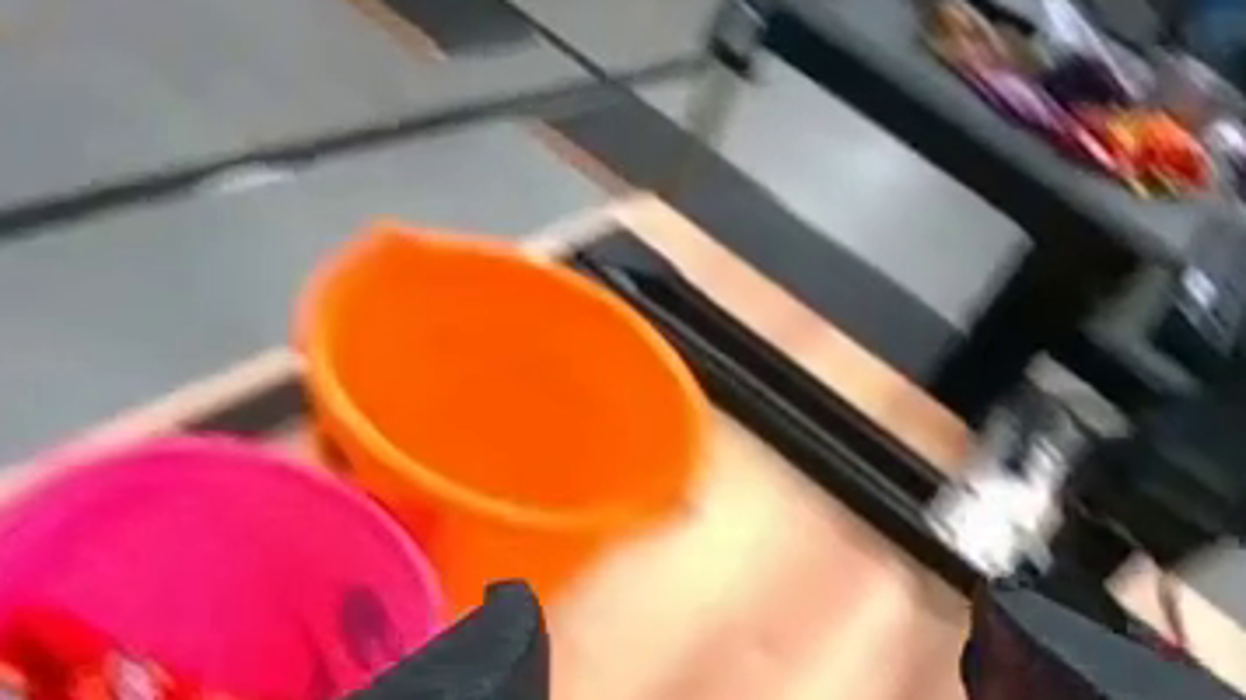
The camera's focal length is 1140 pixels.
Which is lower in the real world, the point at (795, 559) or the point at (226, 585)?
It's the point at (795, 559).

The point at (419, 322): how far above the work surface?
It's 9.2 cm up.

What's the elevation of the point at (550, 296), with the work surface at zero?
It's 11.5 cm up.

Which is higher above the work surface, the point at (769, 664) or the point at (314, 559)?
The point at (314, 559) is higher.

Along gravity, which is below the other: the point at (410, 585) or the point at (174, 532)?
The point at (174, 532) is lower.

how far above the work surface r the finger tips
The drop is 32.4 cm.

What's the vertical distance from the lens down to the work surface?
The camera is at 39.8 cm.

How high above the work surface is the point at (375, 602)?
Its height is 7.9 cm.

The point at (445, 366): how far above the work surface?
Its height is 6.9 cm.

